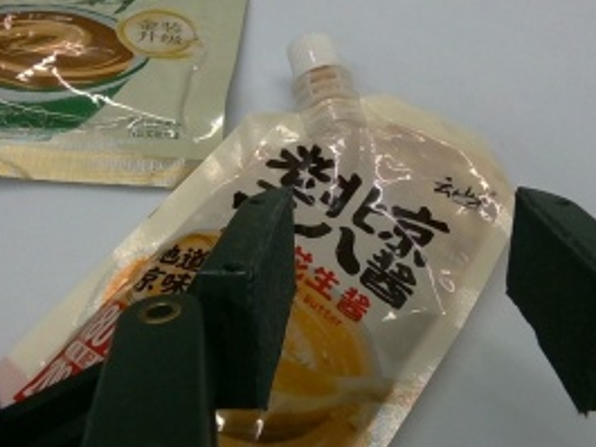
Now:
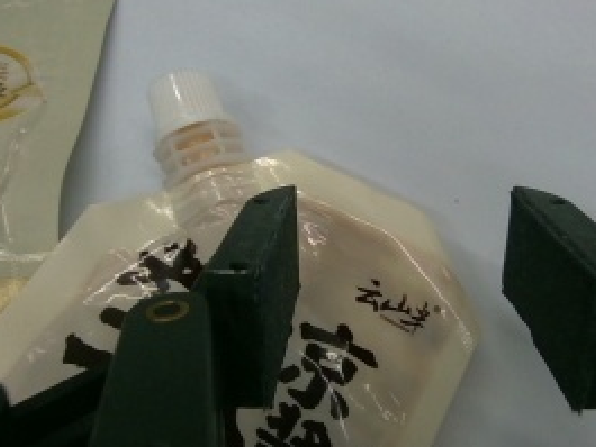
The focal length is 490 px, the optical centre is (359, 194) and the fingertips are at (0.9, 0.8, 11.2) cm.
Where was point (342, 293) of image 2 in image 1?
[424, 186]
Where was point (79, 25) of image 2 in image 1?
[226, 5]
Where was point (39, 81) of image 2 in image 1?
[201, 38]
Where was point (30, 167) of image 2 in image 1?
[201, 89]
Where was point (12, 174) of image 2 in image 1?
[188, 92]
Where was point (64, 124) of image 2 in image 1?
[220, 67]
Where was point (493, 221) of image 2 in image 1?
[533, 148]
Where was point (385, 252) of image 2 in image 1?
[457, 161]
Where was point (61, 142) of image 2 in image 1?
[220, 77]
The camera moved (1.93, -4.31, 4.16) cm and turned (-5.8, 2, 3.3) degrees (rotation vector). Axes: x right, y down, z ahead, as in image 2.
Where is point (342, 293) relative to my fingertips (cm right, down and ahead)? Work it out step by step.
Same point in image 1: (424, 186)
Lens distortion: small
Corrected for the turn = (424, 186) rotated by (5.8, -2, -3.3) degrees = (405, 133)
Parallax in y = 133 − 293 = -160 px
Pixels from centre = 133 − 194 = -61 px
Depth = (focal length × move down − pixels from centre × move ahead) ÷ parallax = (490 × (-4.31) − (-61) × 4.16) ÷ (-160) = (-2111.9 − (-253.76)) ÷ (-160) = -1858.14 ÷ (-160) = 11.6 cm
Right of the camera = (x − centre x) × depth ÷ focal length = (342 − 359) × 11.6 ÷ 490 = -0.4 cm
Down from the camera = (y − centre y) × depth ÷ focal length = (293 − 194) × 11.6 ÷ 490 = 2.3 cm
From the fingertips = (right, down, depth) − fingertips = (-0.4, 2.3, 11.6) − (0.9, 0.8, 11.2) = (-1.3, 1.5, 0.4) cm
Is that point where the fingertips would close? maybe
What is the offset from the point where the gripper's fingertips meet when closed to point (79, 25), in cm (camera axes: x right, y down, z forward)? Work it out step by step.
Same point in image 1: (226, 5)
Lens distortion: small
Corrected for the turn = (226, 5) rotated by (5.8, -2, -3.3) degrees = (188, -48)
Parallax in x = 188 − 79 = 109 px
Pixels from centre = 188 − 359 = -171 px
Depth = (focal length × move right − pixels from centre × move ahead) ÷ parallax = (490 × 1.93 − (-171) × 4.16) ÷ 109 = (945.7 − (-711.36)) ÷ 109 = 1657.06 ÷ 109 = 15.2 cm
Right of the camera = (x − centre x) × depth ÷ focal length = (79 − 359) × 15.2 ÷ 490 = -8.7 cm
Down from the camera = (y − centre y) × depth ÷ focal length = (25 − 194) × 15.2 ÷ 490 = -5.2 cm
From the fingertips = (right, down, depth) − fingertips = (-8.7, -5.2, 15.2) − (0.9, 0.8, 11.2) = (-9.6, -6.0, 4.0) cm
Is that point where the fingertips would close? no
